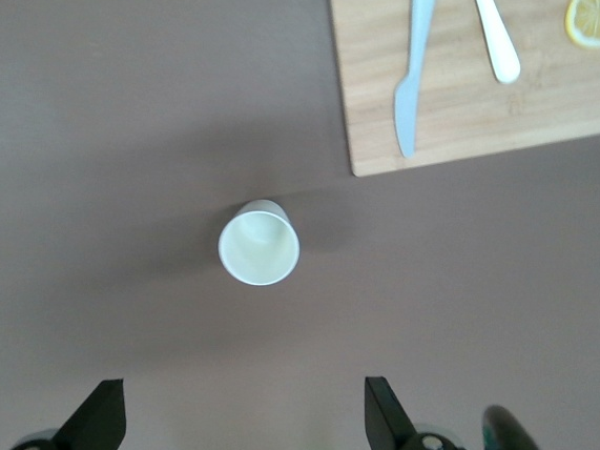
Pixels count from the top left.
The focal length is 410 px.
[request] Looking at the gripper, is the board at (x=470, y=73) off to its left or its right?
[reply] Right.
[request] Robot self-check: advance 0.37 m in gripper direction; still short of the board at (x=470, y=73)?
[reply] No.
